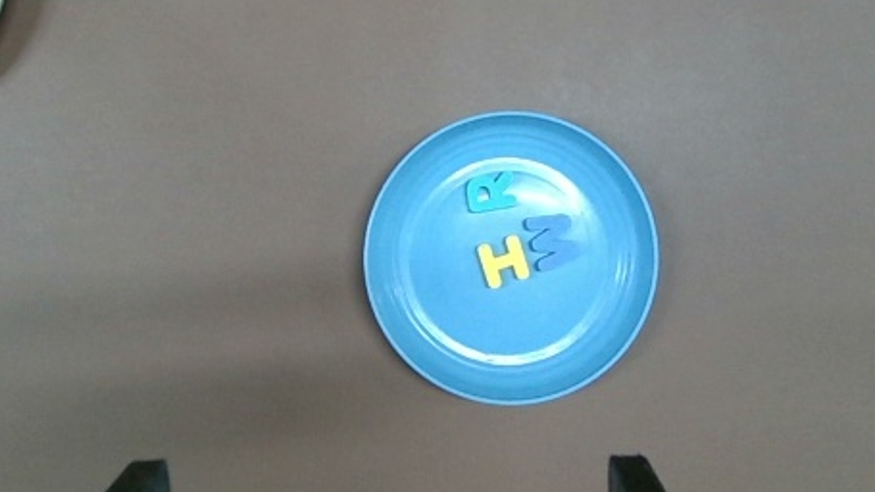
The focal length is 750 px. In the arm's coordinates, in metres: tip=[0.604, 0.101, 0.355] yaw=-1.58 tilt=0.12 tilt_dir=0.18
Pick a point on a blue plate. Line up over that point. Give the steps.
Blue plate: at (510, 243)
Where the gripper would land: (433, 286)
Gap right in the picture ≈ 0.055 m
Gap up in the picture ≈ 0.030 m
Picture right, in the arm's axes = (cos(yaw), sin(yaw)) = (cos(-1.58), sin(-1.58)) = (-0.009, -1.000)
Picture up, in the arm's axes = (-sin(yaw), cos(yaw)) = (1.000, -0.009)
Move = gap right × picture right + gap up × picture up = 0.055 × (-0.009, -1.000) + 0.030 × (1.000, -0.009) = (0.030, -0.055) m
New position = tip + move = (0.604, 0.101) + (0.030, -0.055) = (0.634, 0.046) m
Distance to move = √(0.030² + (-0.055)²) = 0.063 m
Lined up to begin with (within 0.02 m)? 0.063 ≥ 0.02, so no
